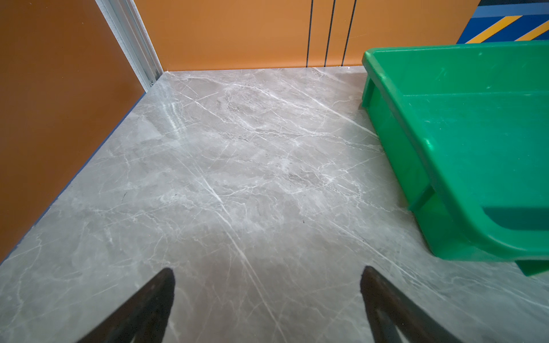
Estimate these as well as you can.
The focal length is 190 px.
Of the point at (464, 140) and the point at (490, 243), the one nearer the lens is the point at (490, 243).
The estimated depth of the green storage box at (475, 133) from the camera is 23 cm.
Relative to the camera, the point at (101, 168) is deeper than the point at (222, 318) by 10 cm.
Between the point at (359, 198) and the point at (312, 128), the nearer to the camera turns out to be the point at (359, 198).
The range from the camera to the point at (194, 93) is 33 cm.
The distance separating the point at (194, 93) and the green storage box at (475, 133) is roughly 40 cm.
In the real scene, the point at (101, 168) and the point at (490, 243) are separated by 35 cm, point to point.
